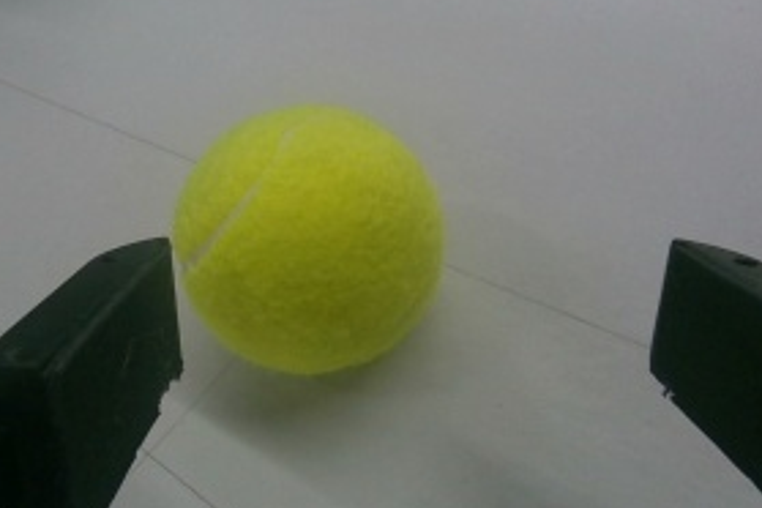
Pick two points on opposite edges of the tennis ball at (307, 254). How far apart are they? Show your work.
Actual size: about 6.2 cm
Endpoints: (307, 107), (307, 372)
Size in the image = 372 - 107 = 265 px
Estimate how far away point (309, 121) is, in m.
0.14
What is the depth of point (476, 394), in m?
0.15
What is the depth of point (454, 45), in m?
0.27
